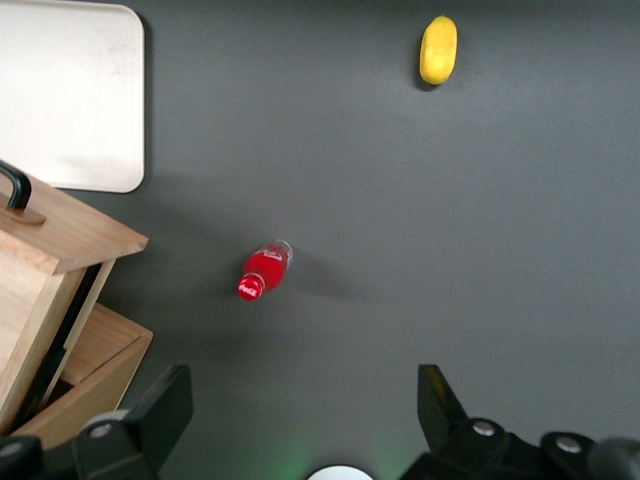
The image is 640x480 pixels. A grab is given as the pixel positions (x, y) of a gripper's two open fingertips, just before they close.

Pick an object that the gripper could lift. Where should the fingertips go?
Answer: [[248, 253], [274, 304]]

